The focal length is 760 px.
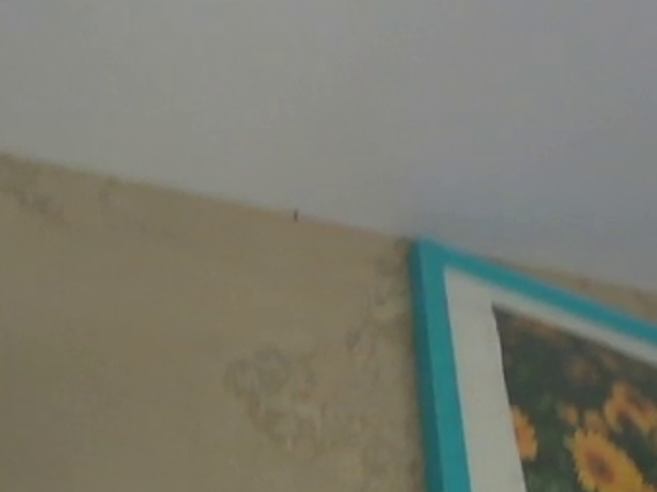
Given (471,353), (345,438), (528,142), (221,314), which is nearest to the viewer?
(345,438)

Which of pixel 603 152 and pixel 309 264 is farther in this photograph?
pixel 603 152

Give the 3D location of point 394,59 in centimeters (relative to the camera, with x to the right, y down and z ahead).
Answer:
(4.4, -12.7, 54.0)

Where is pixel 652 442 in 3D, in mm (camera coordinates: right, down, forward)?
(240, 148, 575)

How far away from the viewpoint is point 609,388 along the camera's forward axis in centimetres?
60.1

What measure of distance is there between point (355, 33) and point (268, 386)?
9.44 inches

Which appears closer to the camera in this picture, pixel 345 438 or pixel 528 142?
pixel 345 438

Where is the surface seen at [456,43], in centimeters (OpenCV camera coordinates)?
(8.6, -13.7, 54.0)

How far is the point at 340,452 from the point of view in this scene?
45.3cm

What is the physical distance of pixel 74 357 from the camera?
0.419 metres

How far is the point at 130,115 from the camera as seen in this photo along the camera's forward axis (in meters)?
0.526

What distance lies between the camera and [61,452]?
372mm

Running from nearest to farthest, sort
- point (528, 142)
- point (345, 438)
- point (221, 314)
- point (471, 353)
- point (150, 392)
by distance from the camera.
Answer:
point (150, 392) → point (345, 438) → point (221, 314) → point (471, 353) → point (528, 142)

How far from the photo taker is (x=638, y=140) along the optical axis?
63.7 centimetres

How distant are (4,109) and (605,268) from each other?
21.51 inches

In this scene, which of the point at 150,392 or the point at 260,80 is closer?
the point at 150,392

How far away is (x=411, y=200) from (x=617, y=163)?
0.171 m

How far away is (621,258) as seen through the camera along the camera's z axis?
73.6 cm

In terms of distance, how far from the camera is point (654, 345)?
0.677m

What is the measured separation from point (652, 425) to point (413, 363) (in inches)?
7.90

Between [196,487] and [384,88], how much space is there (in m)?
0.309

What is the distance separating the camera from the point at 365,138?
22.84 inches

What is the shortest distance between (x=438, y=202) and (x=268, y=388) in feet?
0.816
